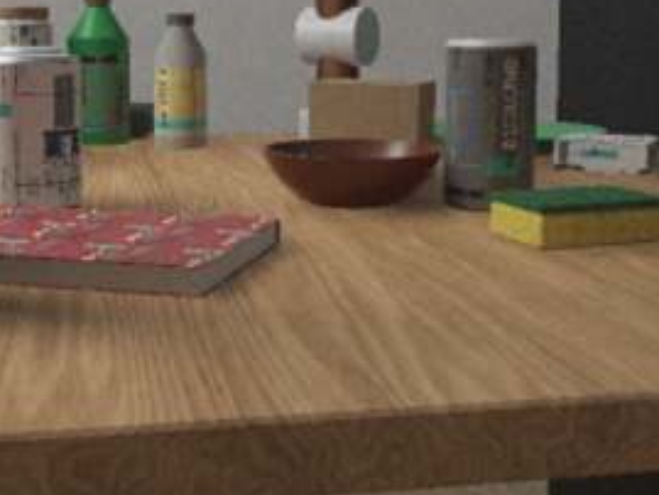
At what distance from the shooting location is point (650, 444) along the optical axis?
41.8 centimetres

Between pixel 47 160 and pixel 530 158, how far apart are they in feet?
1.11

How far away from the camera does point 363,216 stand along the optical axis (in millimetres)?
775

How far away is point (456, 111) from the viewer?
79.1 centimetres

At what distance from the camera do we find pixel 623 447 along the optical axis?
41.6 centimetres

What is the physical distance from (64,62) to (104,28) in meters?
0.45

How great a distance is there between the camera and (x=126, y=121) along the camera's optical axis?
121.7 centimetres

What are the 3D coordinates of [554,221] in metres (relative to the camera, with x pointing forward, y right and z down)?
(0.662, 0.133, -0.016)

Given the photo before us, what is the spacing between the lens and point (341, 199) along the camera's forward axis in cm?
79.2

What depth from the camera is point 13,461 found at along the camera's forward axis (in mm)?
369

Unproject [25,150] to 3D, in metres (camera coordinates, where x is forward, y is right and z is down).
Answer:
(0.752, -0.206, -0.066)

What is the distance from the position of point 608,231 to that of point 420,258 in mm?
123

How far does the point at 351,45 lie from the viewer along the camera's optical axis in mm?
1207

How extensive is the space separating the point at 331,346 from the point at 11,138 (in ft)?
1.22
